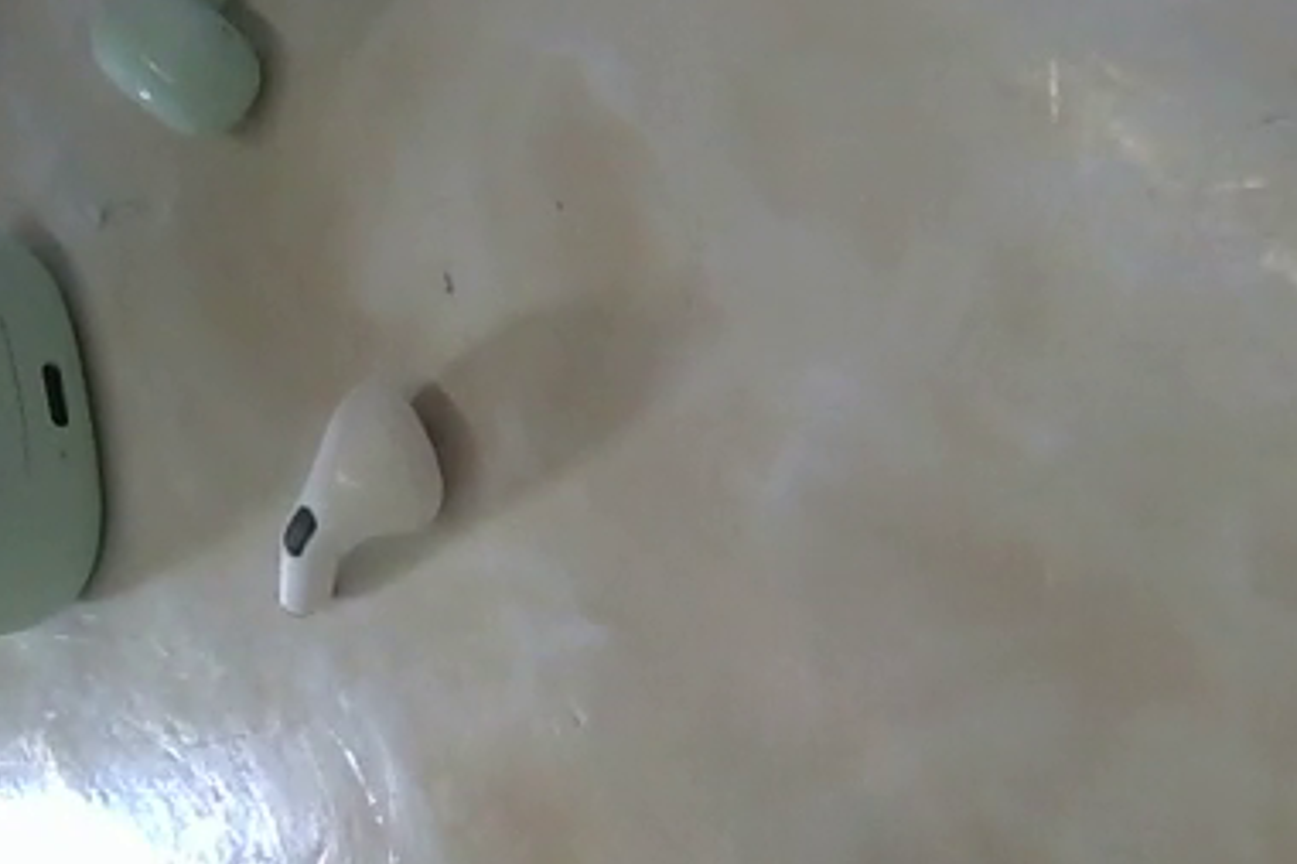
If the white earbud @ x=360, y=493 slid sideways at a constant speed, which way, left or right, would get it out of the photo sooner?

left

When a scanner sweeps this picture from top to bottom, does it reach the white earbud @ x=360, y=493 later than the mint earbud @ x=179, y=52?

yes

